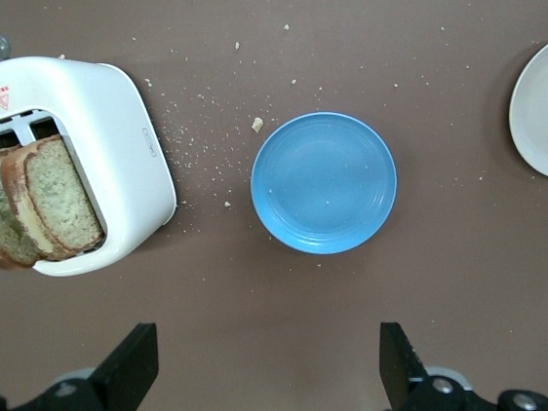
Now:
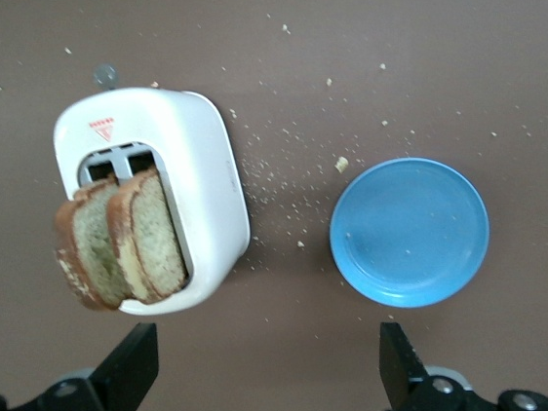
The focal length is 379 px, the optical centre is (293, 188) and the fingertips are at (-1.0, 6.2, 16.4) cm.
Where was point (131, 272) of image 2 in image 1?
[31, 227]
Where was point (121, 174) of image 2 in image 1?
[25, 142]
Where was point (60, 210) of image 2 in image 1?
out of view
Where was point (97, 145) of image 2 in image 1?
out of view
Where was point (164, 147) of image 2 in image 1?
[64, 113]
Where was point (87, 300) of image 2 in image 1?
out of view
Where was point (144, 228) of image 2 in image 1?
[44, 187]
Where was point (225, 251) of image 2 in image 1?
[144, 211]
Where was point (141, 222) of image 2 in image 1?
[41, 181]
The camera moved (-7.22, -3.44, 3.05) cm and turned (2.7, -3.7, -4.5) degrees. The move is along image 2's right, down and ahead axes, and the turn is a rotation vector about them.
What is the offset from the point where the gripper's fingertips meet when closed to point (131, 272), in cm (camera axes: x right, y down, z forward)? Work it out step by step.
In image 1: (31, 227)
Lens distortion: small
Without the rotation = (31, 227) rotated by (-2.7, 3.7, 4.5) degrees = (62, 224)
Parallax in x = 62 - 131 = -69 px
Pixels from centre = 62 - 293 = -231 px
Depth = (focal length * move right - pixels from centre * move ahead) / parallax = (379 * (-7.22) - (-231) * 3.05) / (-69) = (-2736.38 - (-704.55)) / (-69) = -2031.83 / (-69) = 29.4 cm
Right of the camera ~ -12.7 cm
Down from the camera ~ 6.6 cm
Offset = (right, down, depth) - fingertips = (-12.7, 6.6, 29.4) - (-1.0, 6.2, 16.4) = (-11.7, 0.4, 13.0) cm
Would closing now pinch that exact spot? no
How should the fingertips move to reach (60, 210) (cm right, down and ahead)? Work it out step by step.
In image 1: out of view, so can't triangulate
Depth ~ 29.7 cm
Right of the camera ~ -18.4 cm
Down from the camera ~ 1.8 cm
Offset = (right, down, depth) - fingertips = (-18.4, 1.8, 29.7) - (-1.0, 6.2, 16.4) = (-17.4, -4.4, 13.3) cm
Would closing now pinch that exact spot? no
